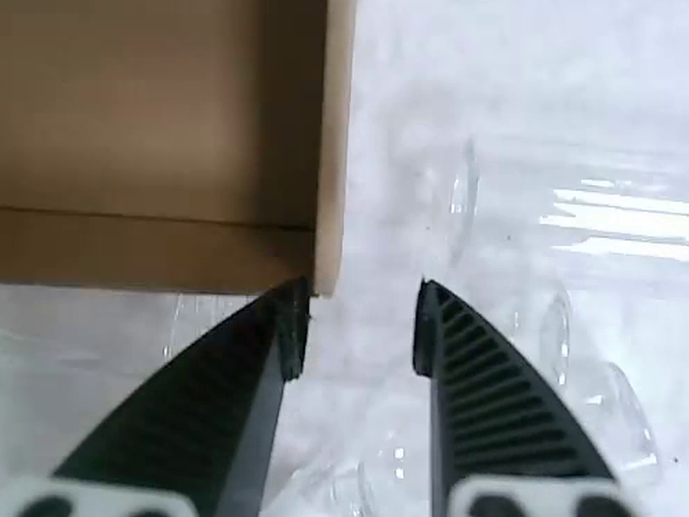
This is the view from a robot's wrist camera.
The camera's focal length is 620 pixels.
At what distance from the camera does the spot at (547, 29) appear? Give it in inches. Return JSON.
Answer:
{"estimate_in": 7.3}
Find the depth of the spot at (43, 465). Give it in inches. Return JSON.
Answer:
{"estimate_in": 9.8}
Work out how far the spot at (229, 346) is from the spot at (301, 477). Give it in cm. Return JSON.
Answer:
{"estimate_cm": 14.5}
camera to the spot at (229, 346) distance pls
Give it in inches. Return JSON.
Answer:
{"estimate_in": 4.6}
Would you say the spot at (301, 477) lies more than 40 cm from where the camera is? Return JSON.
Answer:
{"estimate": false}
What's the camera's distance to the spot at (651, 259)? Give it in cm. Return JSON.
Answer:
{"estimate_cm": 20.7}
